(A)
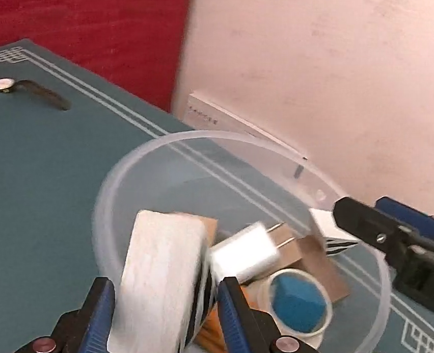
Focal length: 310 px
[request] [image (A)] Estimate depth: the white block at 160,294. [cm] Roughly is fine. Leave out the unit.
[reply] 10
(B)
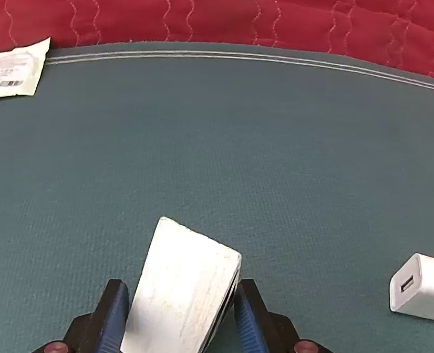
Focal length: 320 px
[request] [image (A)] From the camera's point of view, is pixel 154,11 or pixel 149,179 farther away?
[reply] pixel 154,11
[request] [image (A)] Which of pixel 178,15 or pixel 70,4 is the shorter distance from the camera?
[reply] pixel 70,4
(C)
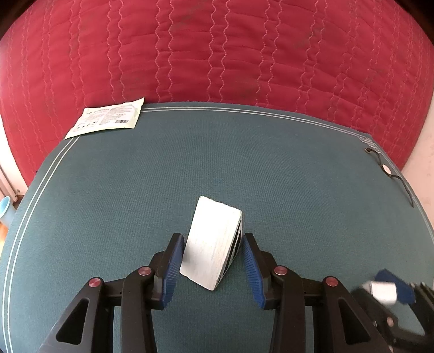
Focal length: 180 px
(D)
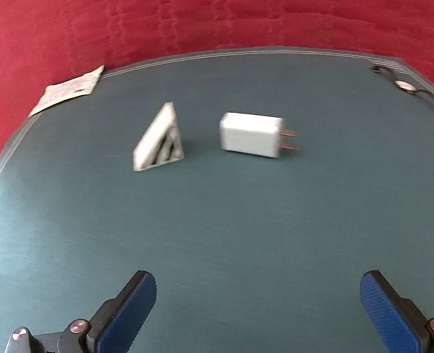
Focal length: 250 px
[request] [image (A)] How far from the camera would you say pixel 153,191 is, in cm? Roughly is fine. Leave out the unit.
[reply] 24
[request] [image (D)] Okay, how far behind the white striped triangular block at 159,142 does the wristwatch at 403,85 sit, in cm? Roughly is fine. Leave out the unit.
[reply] 10
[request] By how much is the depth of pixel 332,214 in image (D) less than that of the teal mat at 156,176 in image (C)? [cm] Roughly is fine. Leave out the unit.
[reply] 2
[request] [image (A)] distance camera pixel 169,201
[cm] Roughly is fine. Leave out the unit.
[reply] 25
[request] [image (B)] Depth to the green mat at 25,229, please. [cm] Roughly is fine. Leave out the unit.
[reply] 14
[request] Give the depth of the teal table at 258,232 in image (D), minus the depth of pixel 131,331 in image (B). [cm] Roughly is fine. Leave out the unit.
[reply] 4
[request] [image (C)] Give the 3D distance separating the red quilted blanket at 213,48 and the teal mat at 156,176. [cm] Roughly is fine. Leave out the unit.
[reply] 26
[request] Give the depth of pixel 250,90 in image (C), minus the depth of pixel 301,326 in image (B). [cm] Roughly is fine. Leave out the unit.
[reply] 20
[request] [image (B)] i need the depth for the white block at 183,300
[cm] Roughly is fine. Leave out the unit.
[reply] 10
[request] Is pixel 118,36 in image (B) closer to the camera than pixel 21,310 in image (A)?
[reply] Nope.
